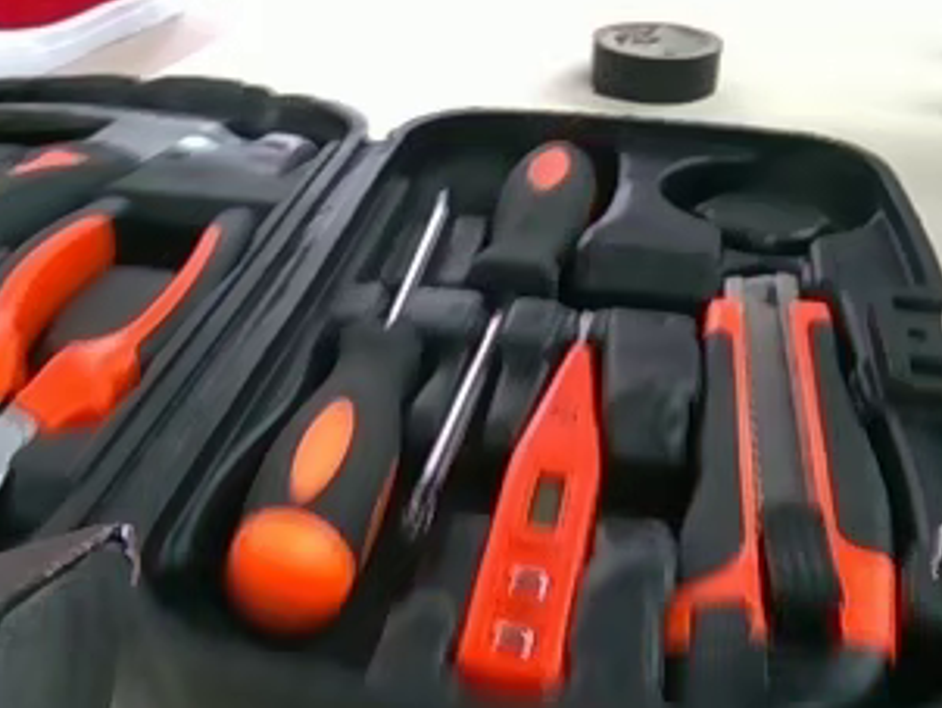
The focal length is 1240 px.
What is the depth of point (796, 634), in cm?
20.3
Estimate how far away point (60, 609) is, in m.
0.085
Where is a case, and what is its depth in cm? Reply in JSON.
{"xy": [706, 213], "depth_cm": 33.6}
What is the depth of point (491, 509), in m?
0.235
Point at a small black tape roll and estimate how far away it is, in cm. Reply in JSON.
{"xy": [644, 63], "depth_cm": 45.4}
